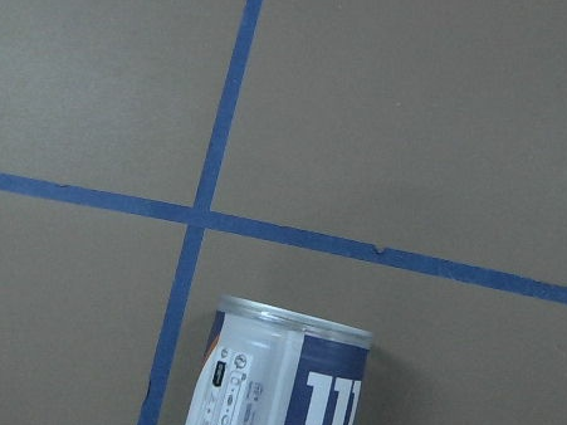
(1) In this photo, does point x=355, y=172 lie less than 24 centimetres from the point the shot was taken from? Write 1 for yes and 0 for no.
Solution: 0
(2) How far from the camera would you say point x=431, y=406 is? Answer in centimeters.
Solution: 30.8 centimetres
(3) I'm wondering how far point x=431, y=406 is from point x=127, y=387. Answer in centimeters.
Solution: 16.0 centimetres
